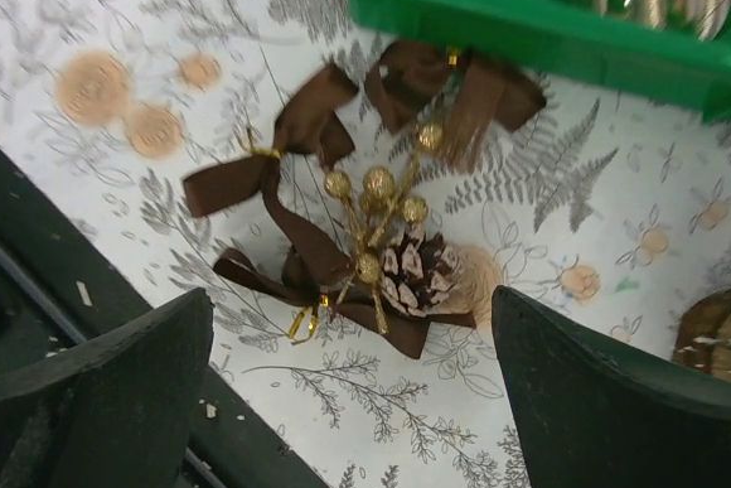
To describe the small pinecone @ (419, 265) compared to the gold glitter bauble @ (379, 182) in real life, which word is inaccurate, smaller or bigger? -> smaller
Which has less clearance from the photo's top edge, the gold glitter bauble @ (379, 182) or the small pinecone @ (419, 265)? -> the gold glitter bauble
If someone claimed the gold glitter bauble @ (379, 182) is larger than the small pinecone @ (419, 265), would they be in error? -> yes
